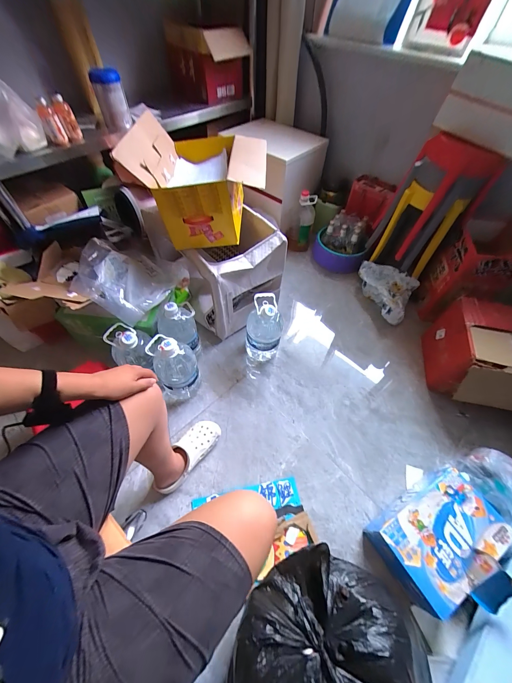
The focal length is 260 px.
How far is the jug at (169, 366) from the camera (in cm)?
102.6
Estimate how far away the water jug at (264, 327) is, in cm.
115.2
